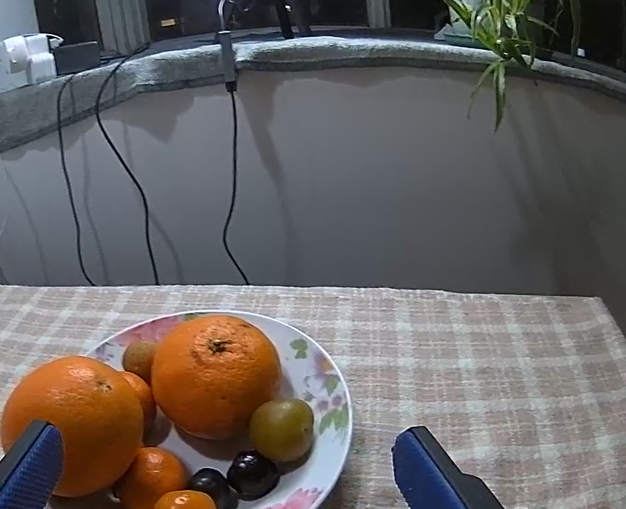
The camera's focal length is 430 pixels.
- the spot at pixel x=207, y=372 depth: 20.2 centimeters
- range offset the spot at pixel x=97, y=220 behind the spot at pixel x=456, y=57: 12.3 centimeters
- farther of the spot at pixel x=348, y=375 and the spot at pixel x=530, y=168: The spot at pixel x=530, y=168
